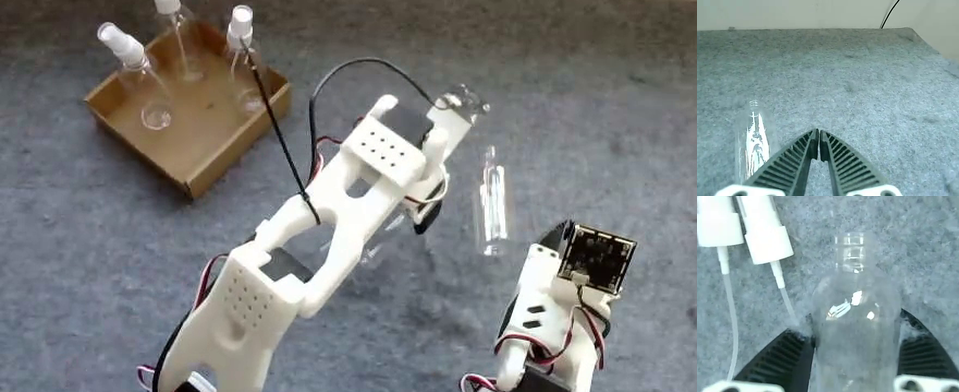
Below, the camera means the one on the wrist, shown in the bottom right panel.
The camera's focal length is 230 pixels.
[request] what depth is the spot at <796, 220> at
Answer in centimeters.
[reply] Close to 13.0 centimeters.
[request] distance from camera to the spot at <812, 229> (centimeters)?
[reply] Roughly 13.2 centimeters.
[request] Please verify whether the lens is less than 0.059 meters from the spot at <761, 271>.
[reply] No.
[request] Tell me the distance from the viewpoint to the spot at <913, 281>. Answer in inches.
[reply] It's 5.5 inches away.
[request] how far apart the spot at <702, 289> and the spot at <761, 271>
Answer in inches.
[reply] 1.7 inches
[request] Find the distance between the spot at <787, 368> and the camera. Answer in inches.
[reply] Roughly 3.5 inches from the viewpoint.
